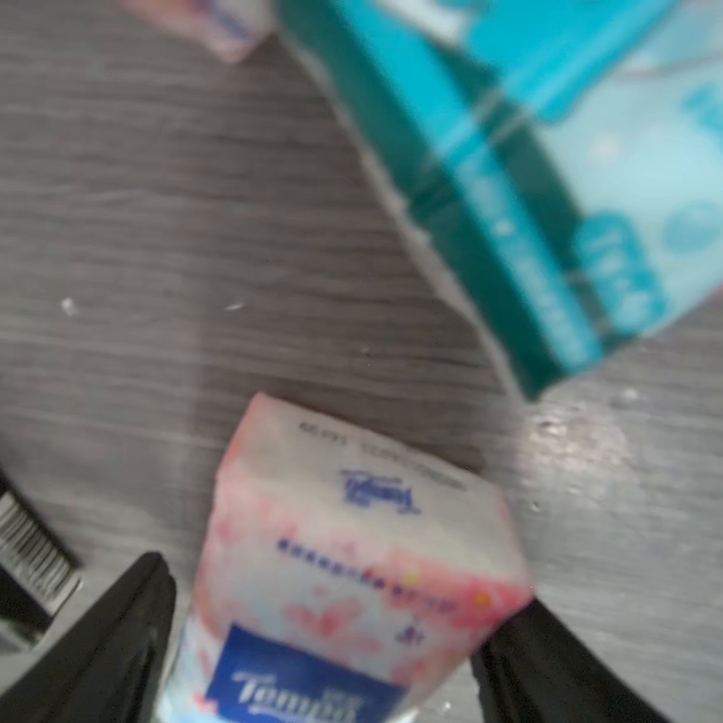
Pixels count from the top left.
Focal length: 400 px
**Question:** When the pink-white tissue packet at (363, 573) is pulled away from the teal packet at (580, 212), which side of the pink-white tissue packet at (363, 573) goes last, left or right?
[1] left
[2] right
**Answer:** [2]

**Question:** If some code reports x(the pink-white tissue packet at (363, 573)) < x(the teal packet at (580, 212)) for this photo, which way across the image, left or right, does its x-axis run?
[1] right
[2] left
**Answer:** [1]

